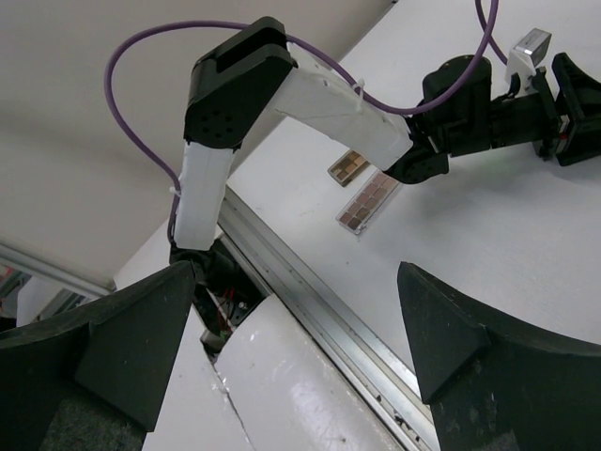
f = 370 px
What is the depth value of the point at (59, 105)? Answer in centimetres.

Its depth is about 64.3 cm.

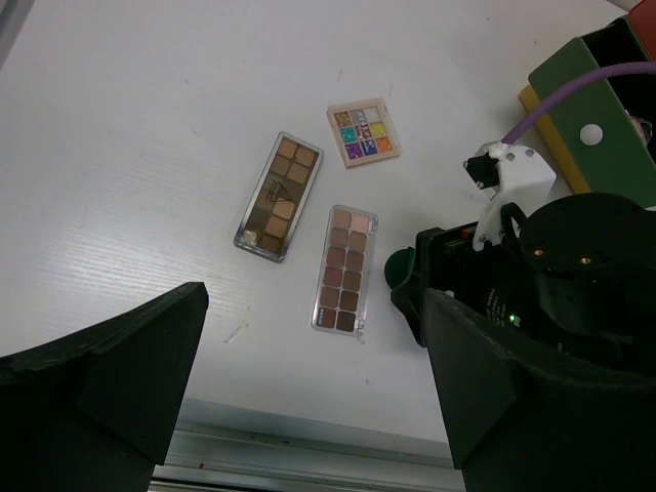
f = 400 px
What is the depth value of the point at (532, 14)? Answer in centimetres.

Its depth is about 58.3 cm.

